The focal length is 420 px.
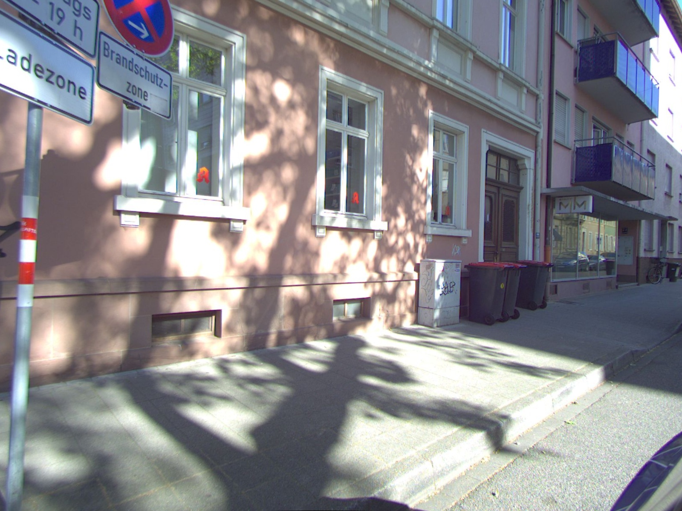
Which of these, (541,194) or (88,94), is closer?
(88,94)

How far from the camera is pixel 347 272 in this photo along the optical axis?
6.09 metres

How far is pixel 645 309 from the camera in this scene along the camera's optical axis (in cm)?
1026

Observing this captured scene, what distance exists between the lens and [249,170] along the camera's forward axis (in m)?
5.01

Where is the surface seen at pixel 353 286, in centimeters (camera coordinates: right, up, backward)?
(18, -43, -616)

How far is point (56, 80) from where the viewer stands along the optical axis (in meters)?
1.89

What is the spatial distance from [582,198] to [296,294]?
8.73m

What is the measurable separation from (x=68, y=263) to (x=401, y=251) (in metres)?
4.76

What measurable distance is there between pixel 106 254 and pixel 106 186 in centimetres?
63

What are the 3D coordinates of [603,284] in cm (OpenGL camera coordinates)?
(863, -91, -1434)

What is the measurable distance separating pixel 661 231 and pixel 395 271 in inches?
751

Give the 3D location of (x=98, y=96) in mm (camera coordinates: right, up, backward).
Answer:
(-1268, 803, -2156)

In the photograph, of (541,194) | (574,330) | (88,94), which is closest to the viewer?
(88,94)

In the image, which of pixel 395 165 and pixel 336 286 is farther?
pixel 395 165

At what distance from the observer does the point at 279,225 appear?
5.37 meters

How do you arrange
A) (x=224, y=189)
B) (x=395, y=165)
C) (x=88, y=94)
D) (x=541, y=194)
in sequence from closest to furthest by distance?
(x=88, y=94) → (x=224, y=189) → (x=395, y=165) → (x=541, y=194)

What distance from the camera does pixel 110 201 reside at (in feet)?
13.1

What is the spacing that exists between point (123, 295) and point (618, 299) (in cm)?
1245

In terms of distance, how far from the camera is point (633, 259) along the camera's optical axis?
17693 millimetres

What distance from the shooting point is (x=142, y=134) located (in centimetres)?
475

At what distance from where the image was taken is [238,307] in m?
4.86

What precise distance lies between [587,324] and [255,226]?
263 inches

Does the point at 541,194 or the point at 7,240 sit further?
the point at 541,194
